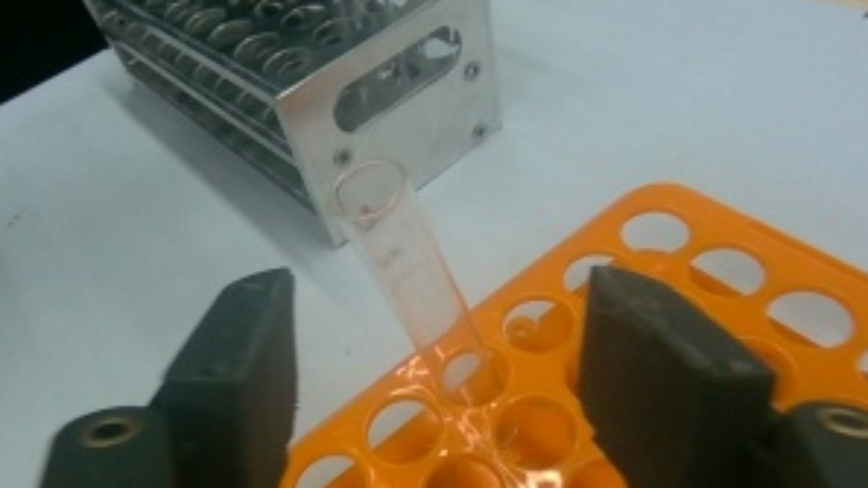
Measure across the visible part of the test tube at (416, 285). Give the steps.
Physical size ≈ 1.4 cm
Endpoints: (389, 299), (449, 269)
Size in pixels = √((449 − 389)² + (299 − 269)²) = 67 px
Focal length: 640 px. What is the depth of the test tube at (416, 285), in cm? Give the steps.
Distance = focal length × physical size ÷ size in pixels = 640 × 1.4 ÷ 67 = 13.4 cm
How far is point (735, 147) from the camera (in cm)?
25.7
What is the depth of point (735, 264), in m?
0.177
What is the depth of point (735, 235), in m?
0.168
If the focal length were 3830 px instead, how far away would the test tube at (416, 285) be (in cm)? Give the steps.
Distance = focal length × physical size ÷ size in pixels = 3830 × 1.4 ÷ 67 = 80.0 cm
